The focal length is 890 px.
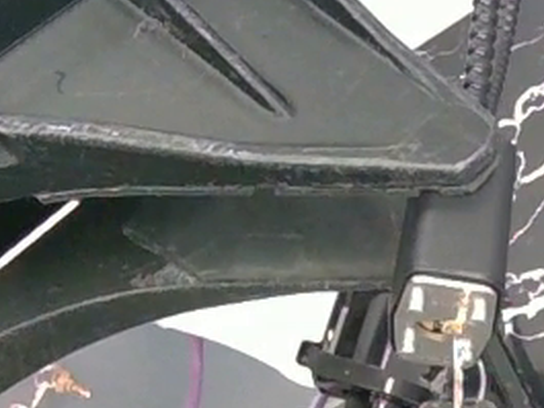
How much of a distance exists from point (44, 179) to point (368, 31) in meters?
0.059

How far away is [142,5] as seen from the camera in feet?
0.550

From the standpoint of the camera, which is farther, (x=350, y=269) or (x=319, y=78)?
(x=350, y=269)

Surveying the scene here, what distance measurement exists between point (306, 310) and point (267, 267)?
0.270 m

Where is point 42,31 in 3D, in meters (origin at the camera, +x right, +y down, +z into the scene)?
(-0.038, -0.029, 0.169)

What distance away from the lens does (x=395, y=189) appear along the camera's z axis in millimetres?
149

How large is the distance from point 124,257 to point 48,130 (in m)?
0.053

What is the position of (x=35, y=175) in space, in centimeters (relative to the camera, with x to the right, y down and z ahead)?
(-3.7, -0.4, 15.5)

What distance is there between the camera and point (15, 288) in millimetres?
197

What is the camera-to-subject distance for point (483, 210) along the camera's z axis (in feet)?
0.481

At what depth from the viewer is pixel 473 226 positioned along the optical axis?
14.5cm

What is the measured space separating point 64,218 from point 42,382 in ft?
1.886

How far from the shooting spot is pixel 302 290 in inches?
7.34

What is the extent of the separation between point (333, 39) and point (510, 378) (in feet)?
1.368

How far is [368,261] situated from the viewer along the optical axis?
0.182 meters

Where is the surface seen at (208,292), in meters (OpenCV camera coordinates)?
(-0.013, 0.019, 0.192)

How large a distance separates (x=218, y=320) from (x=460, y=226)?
32.1 cm

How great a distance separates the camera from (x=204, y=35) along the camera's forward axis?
15.8cm

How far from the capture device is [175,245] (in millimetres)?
193
